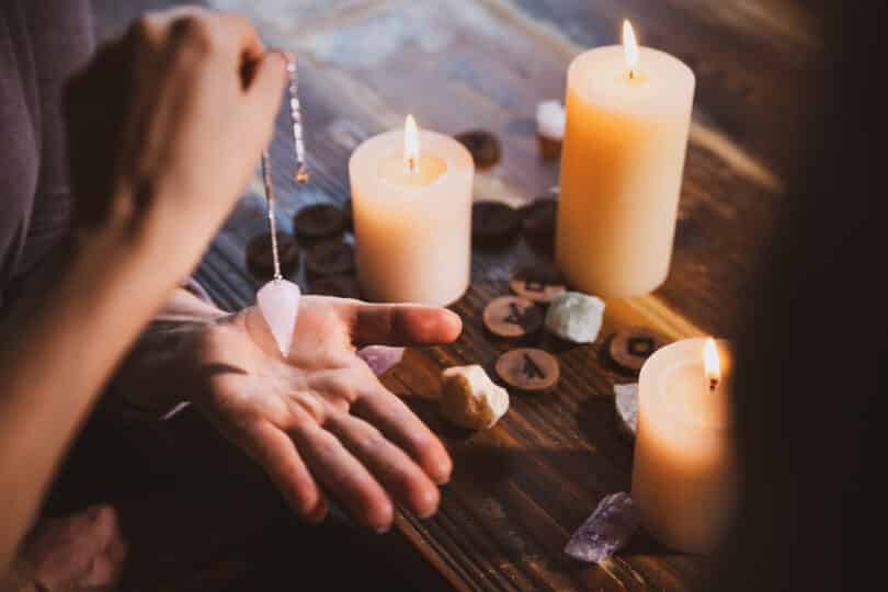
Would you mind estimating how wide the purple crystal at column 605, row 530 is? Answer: About 0.8 inches
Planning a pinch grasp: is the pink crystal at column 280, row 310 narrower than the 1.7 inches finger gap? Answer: Yes
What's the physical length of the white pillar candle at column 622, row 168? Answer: About 5.6 inches
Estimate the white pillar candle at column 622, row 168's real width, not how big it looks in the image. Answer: About 2.5 inches
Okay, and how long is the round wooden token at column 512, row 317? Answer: About 1.2 inches
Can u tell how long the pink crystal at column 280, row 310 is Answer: About 1.5 inches
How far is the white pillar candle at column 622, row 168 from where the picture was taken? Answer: About 31.1 inches
